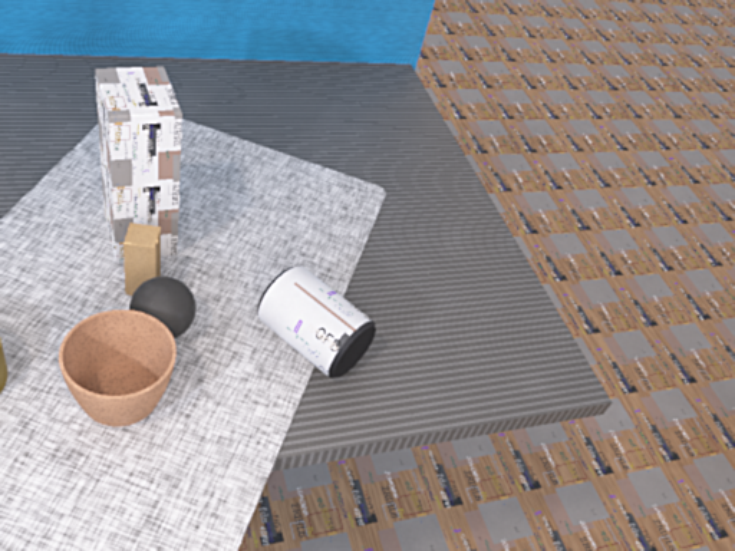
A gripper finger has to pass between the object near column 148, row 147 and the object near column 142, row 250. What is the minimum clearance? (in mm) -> 21 mm
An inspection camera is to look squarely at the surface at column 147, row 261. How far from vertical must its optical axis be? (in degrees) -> 90°
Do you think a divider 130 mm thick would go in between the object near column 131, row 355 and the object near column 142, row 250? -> No
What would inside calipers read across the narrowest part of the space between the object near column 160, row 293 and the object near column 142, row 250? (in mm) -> 10 mm
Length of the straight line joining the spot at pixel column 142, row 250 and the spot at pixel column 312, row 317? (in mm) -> 187 mm
